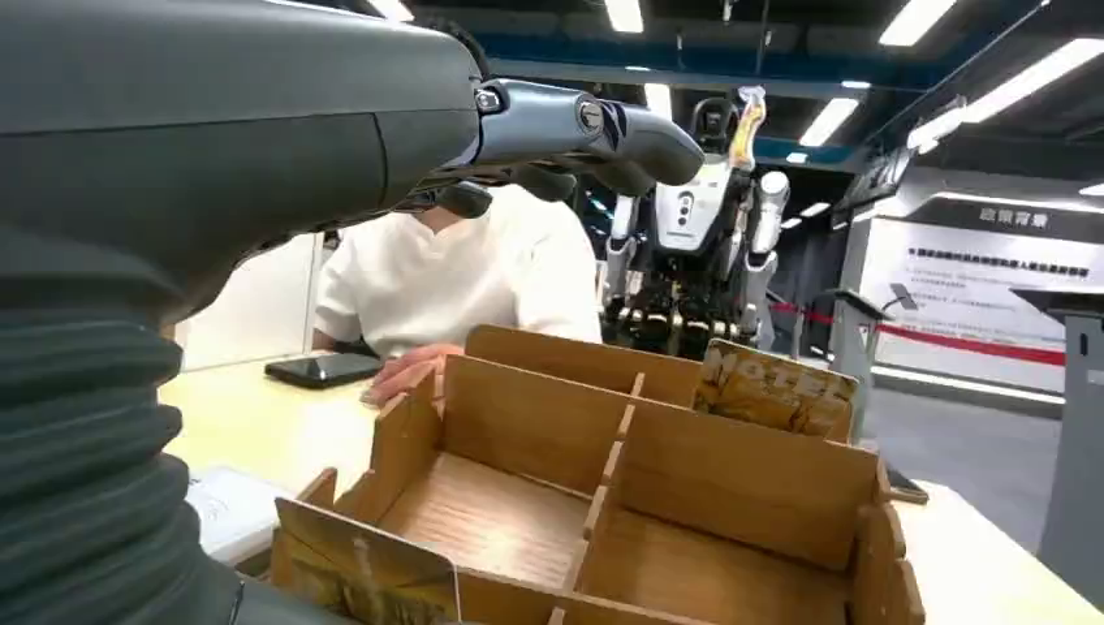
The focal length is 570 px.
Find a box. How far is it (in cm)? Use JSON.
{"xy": [565, 475], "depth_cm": 26.4}
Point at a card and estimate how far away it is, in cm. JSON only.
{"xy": [760, 389], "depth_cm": 21.8}
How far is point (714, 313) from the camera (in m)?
1.874
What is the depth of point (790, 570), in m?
0.227
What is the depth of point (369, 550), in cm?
14.0
